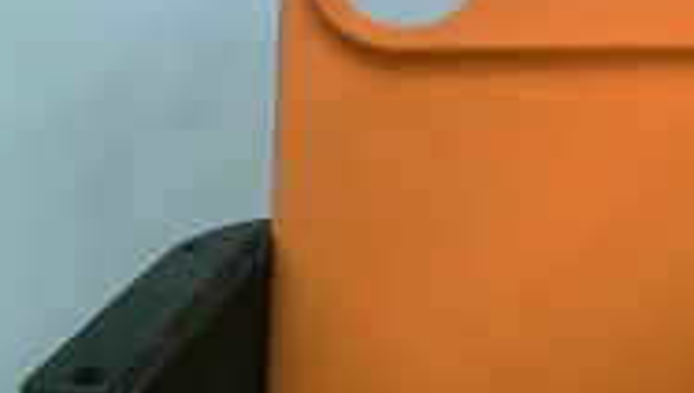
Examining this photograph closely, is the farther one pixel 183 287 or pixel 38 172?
pixel 38 172

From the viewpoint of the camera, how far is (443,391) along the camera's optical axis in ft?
0.266

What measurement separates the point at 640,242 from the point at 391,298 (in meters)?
0.026

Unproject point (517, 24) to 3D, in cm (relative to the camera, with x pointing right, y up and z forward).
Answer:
(1.8, 1.8, 8.5)

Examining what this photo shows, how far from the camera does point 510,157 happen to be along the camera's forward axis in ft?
0.274

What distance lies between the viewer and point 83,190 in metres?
0.202

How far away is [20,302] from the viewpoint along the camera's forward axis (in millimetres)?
192

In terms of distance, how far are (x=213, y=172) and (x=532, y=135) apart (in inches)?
4.91

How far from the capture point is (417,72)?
0.087 metres

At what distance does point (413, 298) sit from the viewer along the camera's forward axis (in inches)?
3.29

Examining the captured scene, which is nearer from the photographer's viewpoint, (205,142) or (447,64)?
(447,64)

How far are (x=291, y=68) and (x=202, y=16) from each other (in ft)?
0.442

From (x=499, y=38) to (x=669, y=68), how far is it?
0.019 metres

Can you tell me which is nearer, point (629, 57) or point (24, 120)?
point (629, 57)

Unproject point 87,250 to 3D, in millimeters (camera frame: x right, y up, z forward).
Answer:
(-56, -12, 195)

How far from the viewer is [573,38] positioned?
3.28 inches

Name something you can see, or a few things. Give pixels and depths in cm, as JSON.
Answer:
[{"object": "orange phone case", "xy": [588, 276], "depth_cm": 8.0}]

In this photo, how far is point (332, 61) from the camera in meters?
0.089
